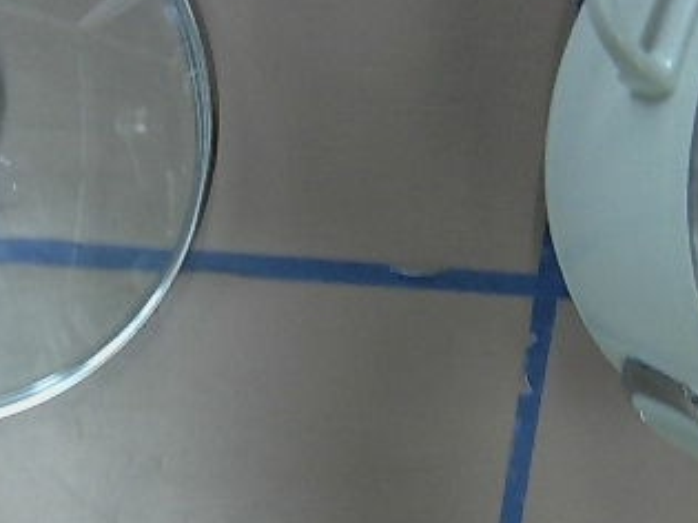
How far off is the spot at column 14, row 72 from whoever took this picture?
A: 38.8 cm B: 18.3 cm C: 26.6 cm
A

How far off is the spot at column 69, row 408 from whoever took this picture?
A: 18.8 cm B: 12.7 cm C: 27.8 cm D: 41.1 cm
D

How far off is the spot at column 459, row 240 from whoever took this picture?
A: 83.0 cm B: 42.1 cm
B

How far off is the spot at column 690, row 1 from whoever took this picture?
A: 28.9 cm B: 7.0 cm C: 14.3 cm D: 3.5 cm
A

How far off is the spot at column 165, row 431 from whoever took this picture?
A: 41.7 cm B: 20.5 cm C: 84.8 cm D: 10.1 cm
A

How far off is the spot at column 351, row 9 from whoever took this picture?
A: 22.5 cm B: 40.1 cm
B

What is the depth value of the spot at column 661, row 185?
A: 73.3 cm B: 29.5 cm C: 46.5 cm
B

